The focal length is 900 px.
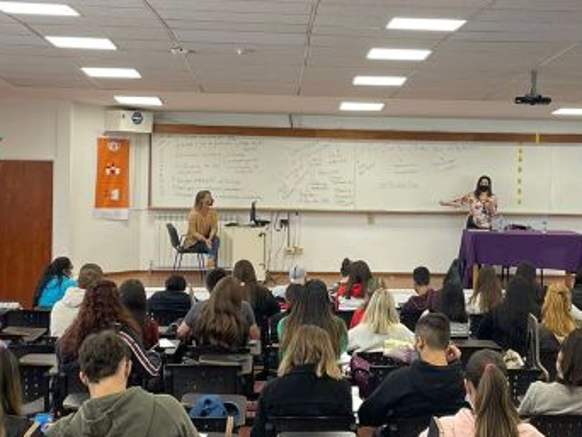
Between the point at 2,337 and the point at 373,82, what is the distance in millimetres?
5215

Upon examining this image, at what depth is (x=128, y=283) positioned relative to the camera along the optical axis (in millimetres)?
6073

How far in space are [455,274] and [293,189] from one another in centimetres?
472

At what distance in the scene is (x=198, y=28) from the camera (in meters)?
6.81

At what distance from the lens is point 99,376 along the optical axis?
3347 millimetres

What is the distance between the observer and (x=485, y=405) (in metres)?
3.23

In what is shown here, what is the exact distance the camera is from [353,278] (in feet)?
26.8

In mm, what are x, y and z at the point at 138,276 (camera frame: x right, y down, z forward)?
(-2344, 890, 14266)

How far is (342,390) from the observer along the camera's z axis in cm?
426

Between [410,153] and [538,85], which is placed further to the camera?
[410,153]

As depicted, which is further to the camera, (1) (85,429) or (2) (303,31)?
(2) (303,31)

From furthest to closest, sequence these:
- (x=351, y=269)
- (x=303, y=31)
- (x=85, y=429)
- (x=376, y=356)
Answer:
(x=351, y=269), (x=303, y=31), (x=376, y=356), (x=85, y=429)

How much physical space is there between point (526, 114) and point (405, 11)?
8.17 metres

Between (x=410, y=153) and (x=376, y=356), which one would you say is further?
(x=410, y=153)

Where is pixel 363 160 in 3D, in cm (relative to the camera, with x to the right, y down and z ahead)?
(118, -94, 1454)

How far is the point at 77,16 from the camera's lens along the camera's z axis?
6.48 m

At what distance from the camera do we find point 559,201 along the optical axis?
1459cm

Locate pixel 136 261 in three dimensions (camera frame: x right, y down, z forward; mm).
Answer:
(-2395, 659, 14402)

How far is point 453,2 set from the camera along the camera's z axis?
18.1 feet

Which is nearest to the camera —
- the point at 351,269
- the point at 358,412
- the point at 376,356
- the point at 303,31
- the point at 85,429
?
the point at 85,429

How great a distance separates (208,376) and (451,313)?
262 centimetres

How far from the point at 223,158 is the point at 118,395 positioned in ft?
36.9

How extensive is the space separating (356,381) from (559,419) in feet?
5.15
